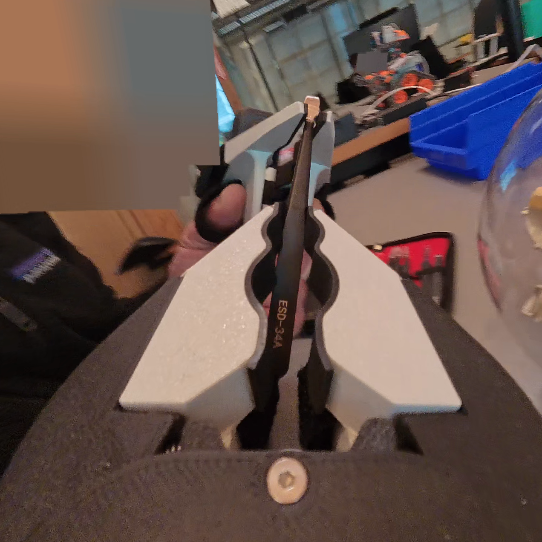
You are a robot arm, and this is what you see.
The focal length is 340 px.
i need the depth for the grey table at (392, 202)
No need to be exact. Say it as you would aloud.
Fifty-seven centimetres.
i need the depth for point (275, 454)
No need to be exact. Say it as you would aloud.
Five centimetres.
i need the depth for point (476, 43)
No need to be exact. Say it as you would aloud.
Two hundred fifty-four centimetres.
